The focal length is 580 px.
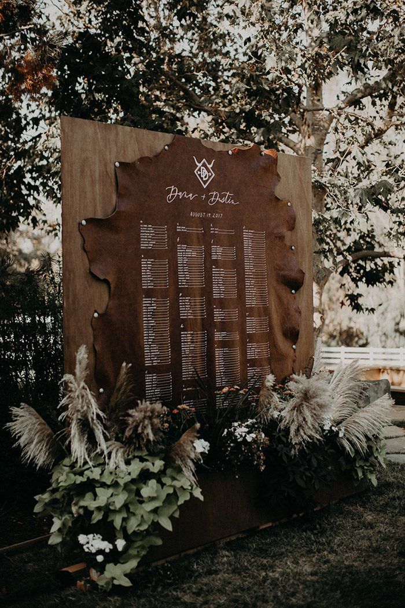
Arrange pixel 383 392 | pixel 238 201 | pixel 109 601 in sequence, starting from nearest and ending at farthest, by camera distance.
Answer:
pixel 109 601 → pixel 238 201 → pixel 383 392

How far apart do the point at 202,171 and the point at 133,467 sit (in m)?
2.23

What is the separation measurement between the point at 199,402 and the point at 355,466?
133 cm

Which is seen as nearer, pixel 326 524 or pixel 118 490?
pixel 118 490

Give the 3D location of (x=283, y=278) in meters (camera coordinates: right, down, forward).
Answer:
(0.68, -0.21, 4.84)

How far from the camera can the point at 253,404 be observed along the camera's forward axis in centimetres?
430

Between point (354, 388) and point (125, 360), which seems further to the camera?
point (354, 388)

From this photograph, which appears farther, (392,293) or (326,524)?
(392,293)

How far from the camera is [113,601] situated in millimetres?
3018

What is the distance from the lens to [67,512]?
10.5 ft

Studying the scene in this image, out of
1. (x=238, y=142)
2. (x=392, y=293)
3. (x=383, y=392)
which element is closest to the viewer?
(x=383, y=392)

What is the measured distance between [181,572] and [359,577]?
1005mm

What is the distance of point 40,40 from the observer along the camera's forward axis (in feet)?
23.3

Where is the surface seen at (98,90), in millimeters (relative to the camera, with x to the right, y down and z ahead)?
(-1397, -2852, 7773)

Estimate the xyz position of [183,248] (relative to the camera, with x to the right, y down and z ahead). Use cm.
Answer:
(-14, -40, 419)

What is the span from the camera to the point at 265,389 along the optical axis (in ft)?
13.3

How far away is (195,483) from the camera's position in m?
3.32

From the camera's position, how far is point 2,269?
222 inches

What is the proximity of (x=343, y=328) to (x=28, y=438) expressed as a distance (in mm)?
18235

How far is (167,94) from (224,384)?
6.02m

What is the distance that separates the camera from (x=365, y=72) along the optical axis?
318 inches

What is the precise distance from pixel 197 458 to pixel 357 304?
7874 mm

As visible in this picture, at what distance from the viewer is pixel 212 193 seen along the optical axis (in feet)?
14.4
